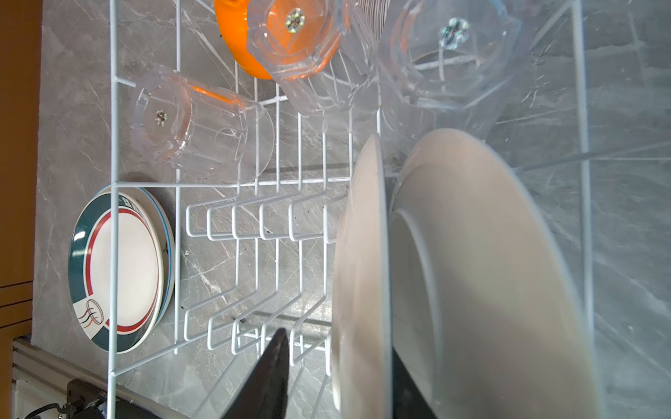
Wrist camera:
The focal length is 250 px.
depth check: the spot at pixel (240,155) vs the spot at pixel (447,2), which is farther The spot at pixel (240,155)
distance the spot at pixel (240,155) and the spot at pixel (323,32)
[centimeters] Approx. 13.5 cm
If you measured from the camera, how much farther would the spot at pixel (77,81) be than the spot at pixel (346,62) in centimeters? Approx. 25.7 cm
